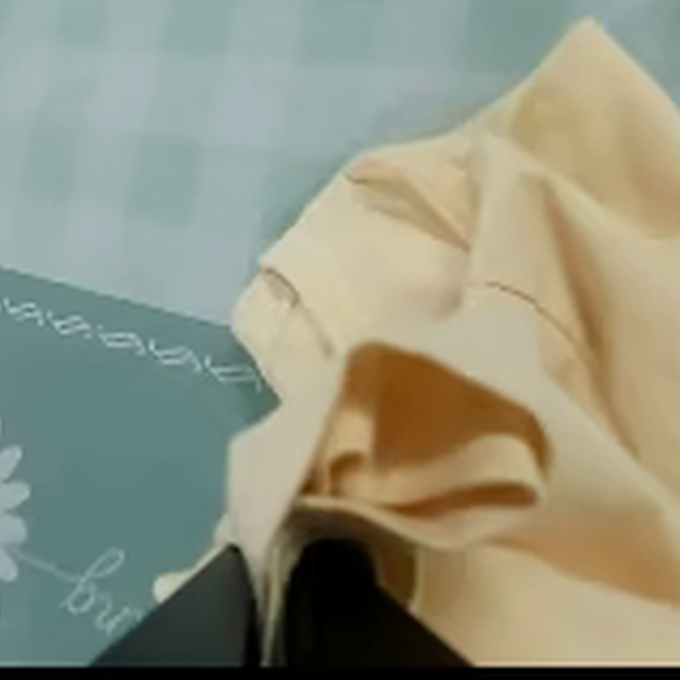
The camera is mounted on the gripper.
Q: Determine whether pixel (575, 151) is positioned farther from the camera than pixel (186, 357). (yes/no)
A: No.
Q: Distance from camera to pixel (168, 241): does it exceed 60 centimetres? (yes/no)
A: No.
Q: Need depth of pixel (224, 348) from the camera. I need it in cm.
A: Approximately 43.5 centimetres.
